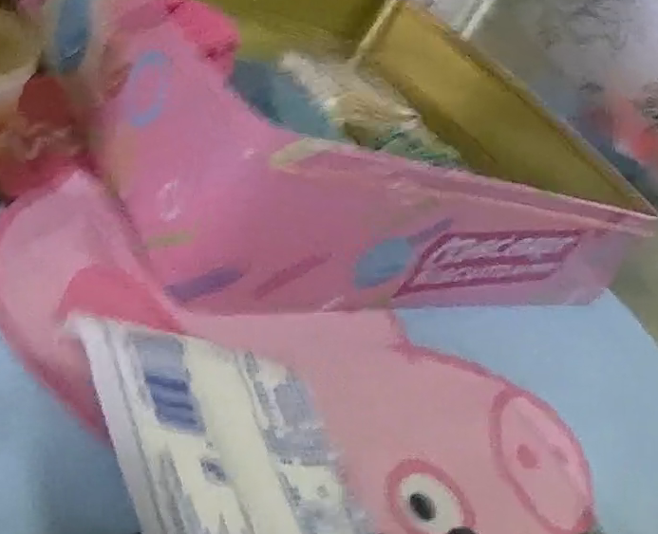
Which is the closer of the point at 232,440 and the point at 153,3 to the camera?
the point at 232,440

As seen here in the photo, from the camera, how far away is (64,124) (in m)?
0.281

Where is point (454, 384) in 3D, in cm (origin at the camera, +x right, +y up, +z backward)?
(4.9, -4.5, -26.8)

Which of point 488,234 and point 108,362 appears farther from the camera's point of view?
point 488,234

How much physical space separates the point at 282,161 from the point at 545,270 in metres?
0.182

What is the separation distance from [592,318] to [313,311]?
210 mm

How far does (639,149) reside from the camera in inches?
21.68

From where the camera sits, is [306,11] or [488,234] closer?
[488,234]

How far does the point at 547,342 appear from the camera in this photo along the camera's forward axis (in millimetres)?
338

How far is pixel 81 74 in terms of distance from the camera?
28.2cm

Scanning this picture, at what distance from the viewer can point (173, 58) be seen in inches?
8.82

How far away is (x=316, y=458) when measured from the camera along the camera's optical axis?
0.173 metres

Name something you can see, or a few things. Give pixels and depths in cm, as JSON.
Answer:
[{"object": "pink tin", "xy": [347, 222], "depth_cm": 23.6}, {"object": "white packet", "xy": [247, 487], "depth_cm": 15.2}]

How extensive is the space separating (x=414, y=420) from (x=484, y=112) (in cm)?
30.9

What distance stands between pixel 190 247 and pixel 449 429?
111 mm

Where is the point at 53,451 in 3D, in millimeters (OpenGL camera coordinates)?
(-67, -43, -158)

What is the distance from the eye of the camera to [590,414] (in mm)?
305

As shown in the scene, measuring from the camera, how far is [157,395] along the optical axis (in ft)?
0.518
